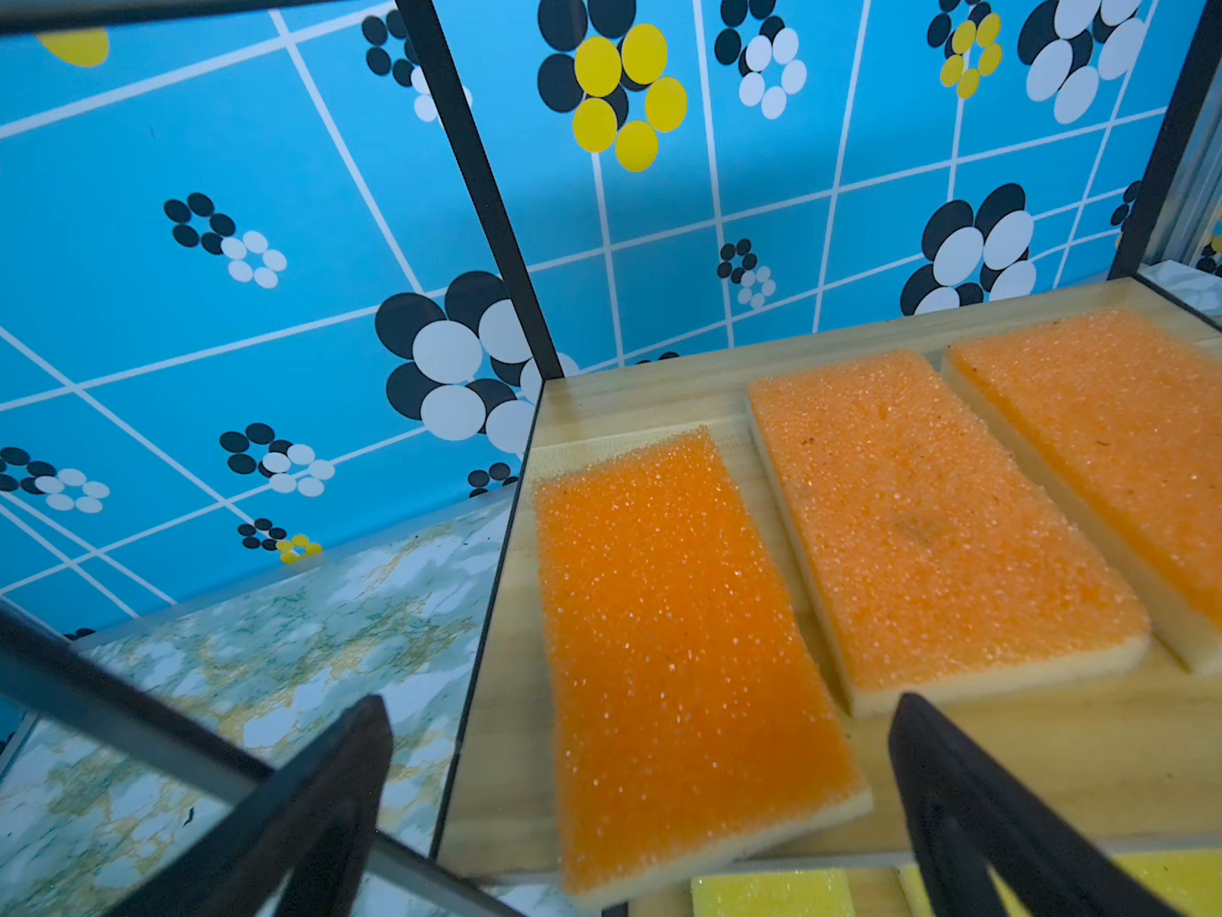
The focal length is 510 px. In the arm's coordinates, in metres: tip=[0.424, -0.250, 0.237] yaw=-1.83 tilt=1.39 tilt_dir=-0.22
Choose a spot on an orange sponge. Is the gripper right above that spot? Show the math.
Orange sponge: pixel (703, 759)
Spot straight below the gripper: (661, 793)
Offset right in the image: about 0.010 m
Offset up in the image: about 0.006 m
Image right, in the arm's axes = (cos(yaw), sin(yaw)) = (cos(-1.83), sin(-1.83)) = (-0.256, -0.967)
Image up, in the arm's axes = (-sin(yaw), cos(yaw)) = (0.967, -0.256)
Move = offset right * image right + offset up * image up = 0.010 * (-0.256, -0.967) + 0.006 * (0.967, -0.256) = (0.003, -0.011) m
Target = tip + move = (0.424, -0.250) + (0.003, -0.011) = (0.427, -0.261) m
Length of the move = sqrt(0.003^2 + (-0.011)^2) = 0.011 m
Lined up (within 0.02 m)? 0.011 < 0.02, so yes
